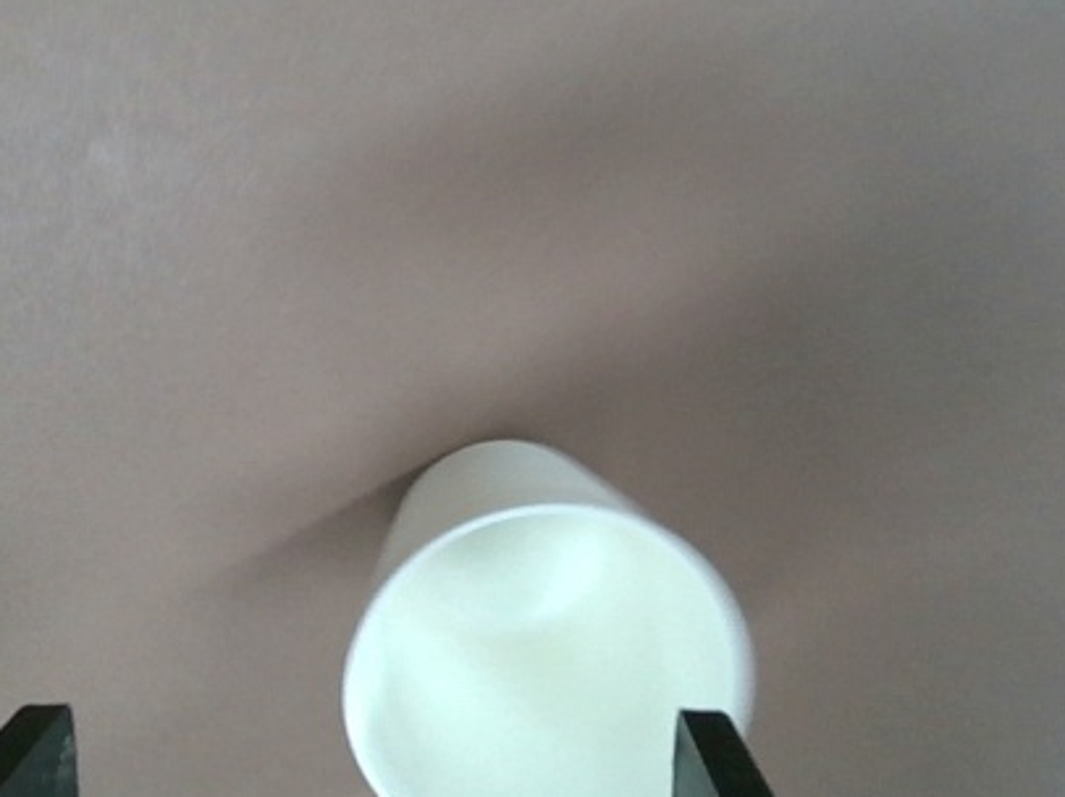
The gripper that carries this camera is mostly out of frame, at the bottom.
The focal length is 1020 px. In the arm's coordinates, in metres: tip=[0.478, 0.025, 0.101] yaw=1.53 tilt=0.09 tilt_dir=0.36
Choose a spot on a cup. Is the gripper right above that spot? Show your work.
Cup: pixel (539, 633)
Spot straight below the gripper: (378, 675)
Gap right in the image ≈ 0.040 m
Gap up in the image ≈ -0.025 m, after correcting for the viewing angle (in raw pixels, the point is above the landing spot)
Image right, in the arm's axes = (cos(yaw), sin(yaw)) = (cos(1.53), sin(1.53)) = (0.041, 0.999)
Image up, in the arm's axes = (-sin(yaw), cos(yaw)) = (-0.999, 0.041)
Move = gap right × image right + gap up × image up = 0.040 × (0.041, 0.999) + (-0.025) × (-0.999, 0.041) = (0.027, 0.039) m
Target = tip + move = (0.478, 0.025) + (0.027, 0.039) = (0.505, 0.064) m
Length of the move = √(0.027² + 0.039²) = 0.047 m
Lined up (within 0.02 m)? 0.047 ≥ 0.02, so no
